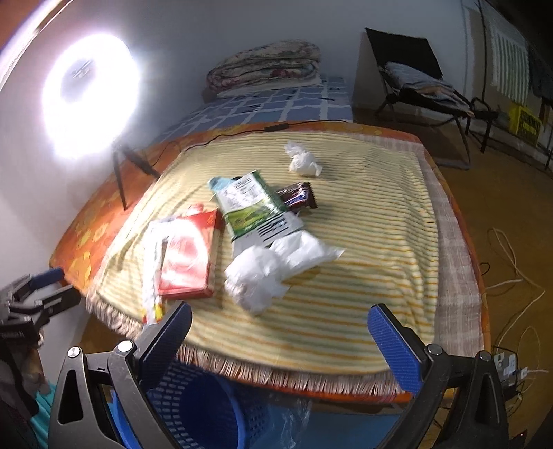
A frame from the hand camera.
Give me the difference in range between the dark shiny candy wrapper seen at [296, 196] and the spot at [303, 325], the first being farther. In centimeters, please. 8.2 cm.
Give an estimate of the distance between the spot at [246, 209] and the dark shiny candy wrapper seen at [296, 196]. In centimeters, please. 7.2 cm.
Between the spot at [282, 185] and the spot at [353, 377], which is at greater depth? The spot at [282, 185].
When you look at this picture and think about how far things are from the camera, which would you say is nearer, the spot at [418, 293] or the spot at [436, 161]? The spot at [418, 293].
